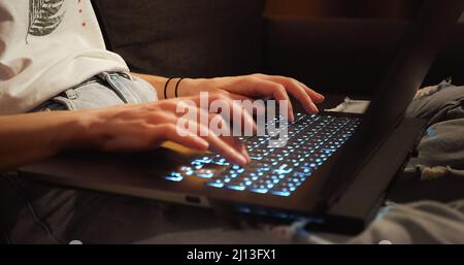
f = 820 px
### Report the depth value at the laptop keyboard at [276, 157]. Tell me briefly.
That's 111.1 centimetres.

